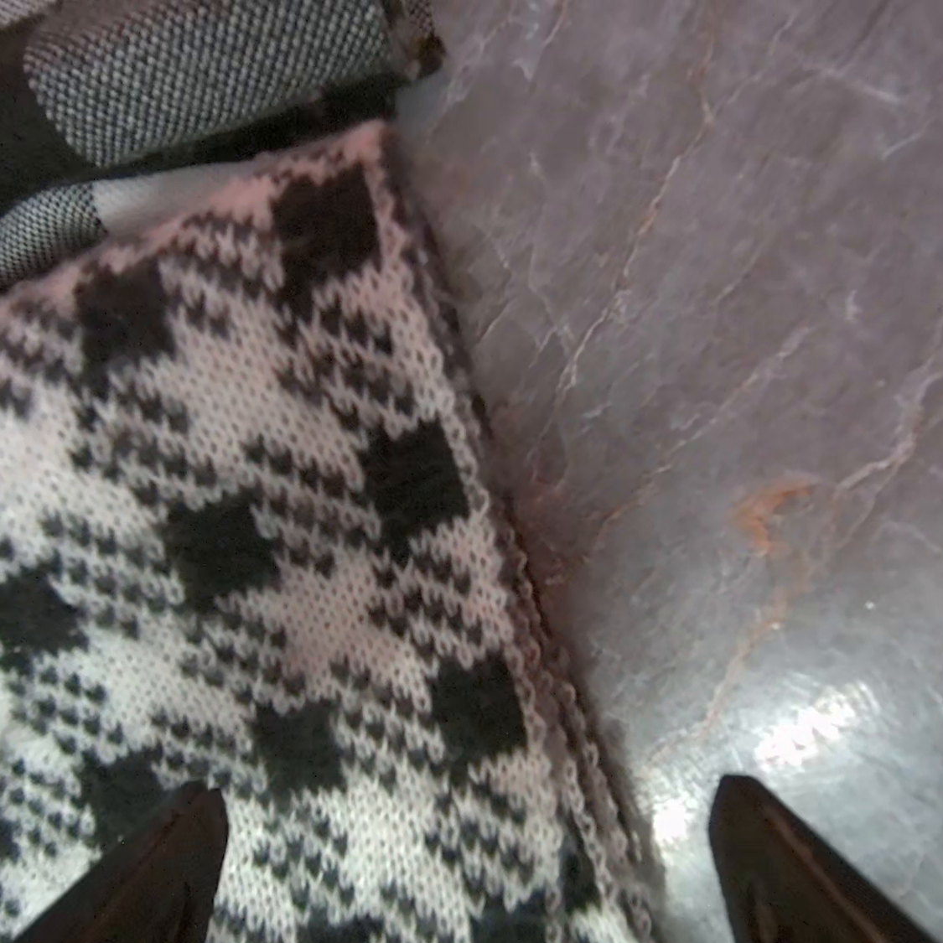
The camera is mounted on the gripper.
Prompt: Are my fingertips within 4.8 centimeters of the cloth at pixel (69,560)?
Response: No

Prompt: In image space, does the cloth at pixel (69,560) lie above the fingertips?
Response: Yes

